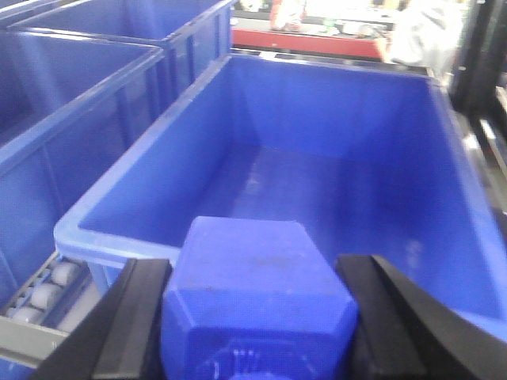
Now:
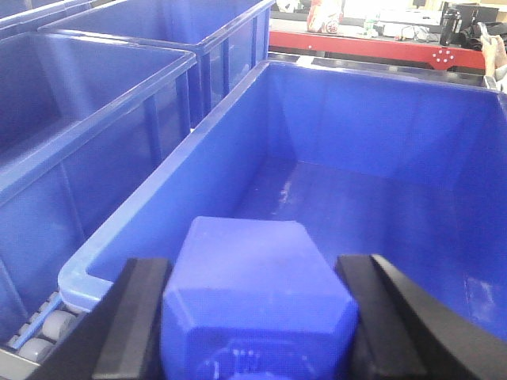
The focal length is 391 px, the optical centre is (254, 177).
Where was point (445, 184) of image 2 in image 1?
[390, 162]
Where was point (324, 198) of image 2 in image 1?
[285, 177]
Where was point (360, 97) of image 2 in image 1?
[314, 86]
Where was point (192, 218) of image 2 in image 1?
[165, 192]
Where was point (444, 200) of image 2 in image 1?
[389, 176]
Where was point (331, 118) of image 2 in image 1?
[289, 105]
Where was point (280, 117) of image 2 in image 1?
[243, 106]
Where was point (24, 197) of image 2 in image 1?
[12, 176]
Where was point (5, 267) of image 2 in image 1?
out of view
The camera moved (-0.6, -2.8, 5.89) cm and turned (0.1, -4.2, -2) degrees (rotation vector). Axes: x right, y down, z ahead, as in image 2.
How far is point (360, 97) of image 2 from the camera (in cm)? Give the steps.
Match in image 1: (314, 86)
Lens distortion: small
Without the rotation = (314, 86) rotated by (-0.1, 4.2, 2) degrees = (347, 88)
Disparity in x = 347 - 360 = -13 px
Pixels from centre = 347 - 254 = 93 px
Depth = (focal length · move right - pixels from centre · move ahead) / disparity = (391 · (-0.6) - 93 · 5.89) / (-13) = (-234.6 - 547.77) / (-13) = -782.37 / (-13) = 60.2 cm
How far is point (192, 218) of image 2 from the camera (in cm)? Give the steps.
Match in image 1: (165, 192)
Lens distortion: small
Without the rotation = (165, 192) rotated by (-0.1, 4.2, 2) degrees = (194, 190)
Disparity in y = 190 - 218 = -28 px
Pixels from centre = 190 - 177 = 13 px
Depth = (focal length · move down - pixels from centre · move ahead) / disparity = (391 · (-2.8) - 13 · 5.89) / (-28) = (-1094.8 - 76.57) / (-28) = -1171.37 / (-28) = 41.8 cm
